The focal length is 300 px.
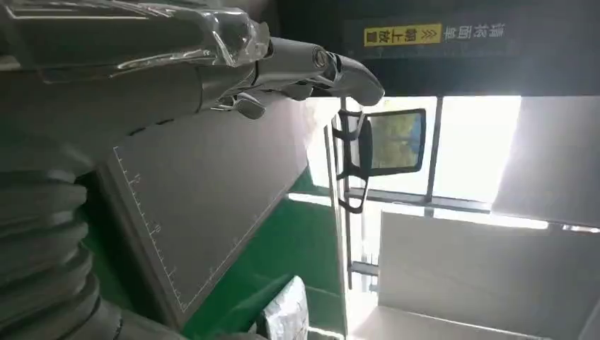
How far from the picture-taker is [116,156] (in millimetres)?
233
